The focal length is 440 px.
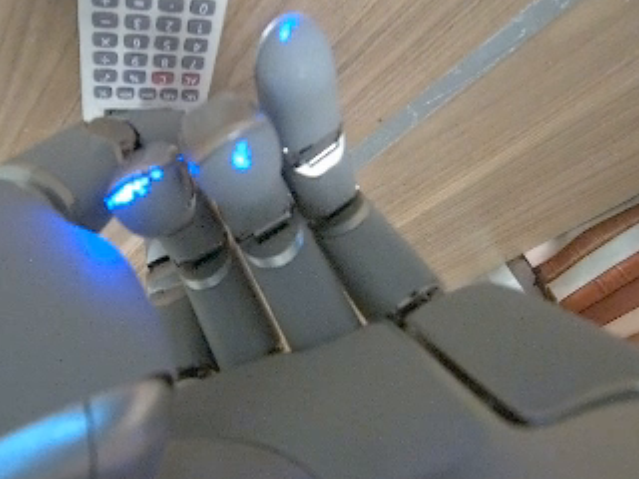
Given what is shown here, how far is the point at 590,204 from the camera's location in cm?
43.9

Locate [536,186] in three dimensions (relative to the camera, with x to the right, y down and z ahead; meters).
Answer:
(0.152, -0.036, 0.386)

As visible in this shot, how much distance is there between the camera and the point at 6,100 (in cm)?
16.7

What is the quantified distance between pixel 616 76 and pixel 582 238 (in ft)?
0.60

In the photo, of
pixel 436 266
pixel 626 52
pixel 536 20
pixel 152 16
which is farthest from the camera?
pixel 436 266

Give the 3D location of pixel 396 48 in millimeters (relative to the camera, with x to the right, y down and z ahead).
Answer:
(33, -83, 229)

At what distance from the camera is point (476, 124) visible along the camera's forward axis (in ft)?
0.98

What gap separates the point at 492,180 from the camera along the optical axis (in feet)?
1.18

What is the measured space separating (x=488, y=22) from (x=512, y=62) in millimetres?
36

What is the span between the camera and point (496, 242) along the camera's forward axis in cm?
44.8

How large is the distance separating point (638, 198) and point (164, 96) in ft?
1.35

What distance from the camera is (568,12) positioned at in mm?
252

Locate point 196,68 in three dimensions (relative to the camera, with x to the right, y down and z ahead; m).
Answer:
(-0.054, -0.069, 0.189)

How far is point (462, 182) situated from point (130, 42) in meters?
0.25

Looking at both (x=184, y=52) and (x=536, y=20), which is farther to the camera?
(x=536, y=20)

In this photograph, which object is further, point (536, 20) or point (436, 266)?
point (436, 266)

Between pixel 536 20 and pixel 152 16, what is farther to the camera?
pixel 536 20

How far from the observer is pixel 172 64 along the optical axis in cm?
18.3

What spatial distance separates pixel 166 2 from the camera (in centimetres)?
16.2

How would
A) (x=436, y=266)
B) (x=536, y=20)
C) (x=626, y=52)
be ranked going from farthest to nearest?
(x=436, y=266) → (x=626, y=52) → (x=536, y=20)

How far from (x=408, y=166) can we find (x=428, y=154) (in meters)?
0.01

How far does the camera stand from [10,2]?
0.14 meters

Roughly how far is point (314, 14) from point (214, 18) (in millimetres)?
45
